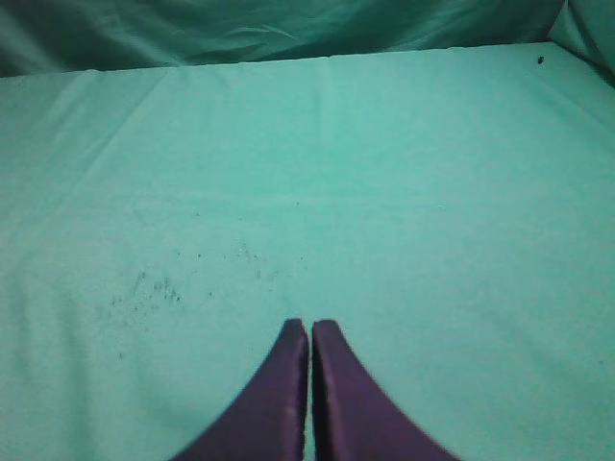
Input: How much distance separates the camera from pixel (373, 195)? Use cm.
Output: Roughly 39.1 cm
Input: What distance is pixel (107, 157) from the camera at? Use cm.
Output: Roughly 49.2 cm
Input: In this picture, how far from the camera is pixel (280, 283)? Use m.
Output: Roughly 0.321 m
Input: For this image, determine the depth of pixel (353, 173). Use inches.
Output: Roughly 16.6 in
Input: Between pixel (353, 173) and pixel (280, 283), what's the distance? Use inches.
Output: Roughly 5.6 in
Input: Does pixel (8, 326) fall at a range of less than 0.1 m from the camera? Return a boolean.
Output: False
